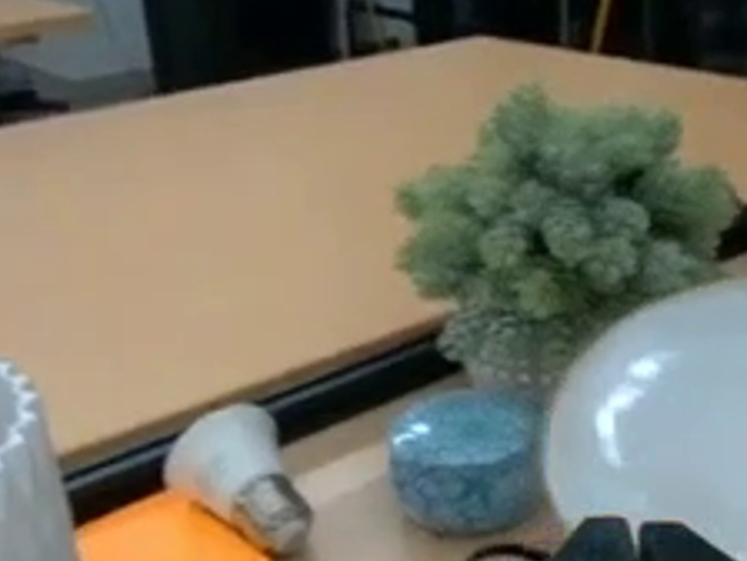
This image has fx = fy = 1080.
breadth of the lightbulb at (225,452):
3.8 centimeters
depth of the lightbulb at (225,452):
42.6 centimeters
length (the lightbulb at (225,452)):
6.0 centimeters
